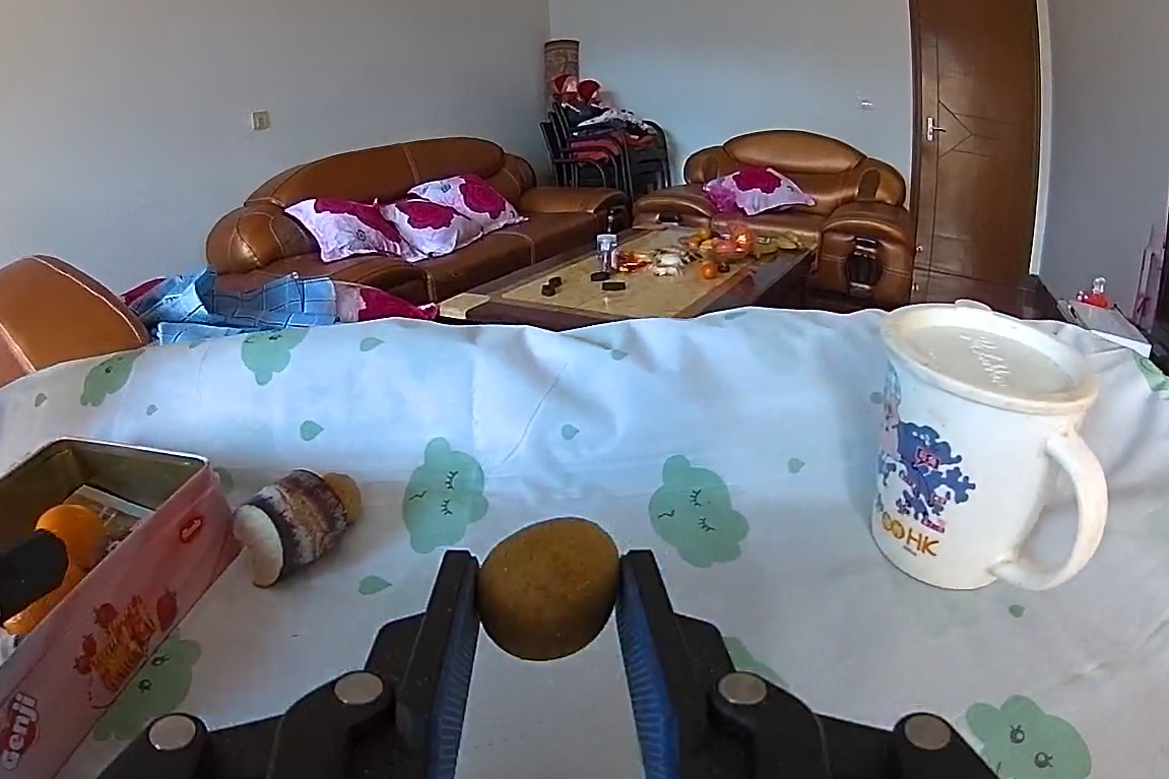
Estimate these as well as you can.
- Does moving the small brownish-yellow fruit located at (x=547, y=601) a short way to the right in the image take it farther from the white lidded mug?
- no
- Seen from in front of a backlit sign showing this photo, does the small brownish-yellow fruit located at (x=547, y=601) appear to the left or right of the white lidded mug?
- left
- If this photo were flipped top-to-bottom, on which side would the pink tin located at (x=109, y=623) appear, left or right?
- left
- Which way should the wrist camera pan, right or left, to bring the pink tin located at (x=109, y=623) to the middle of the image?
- left
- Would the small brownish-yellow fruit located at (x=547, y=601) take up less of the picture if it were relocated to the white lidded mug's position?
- yes
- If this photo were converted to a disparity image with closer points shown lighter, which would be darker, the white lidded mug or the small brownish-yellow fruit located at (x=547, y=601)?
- the white lidded mug
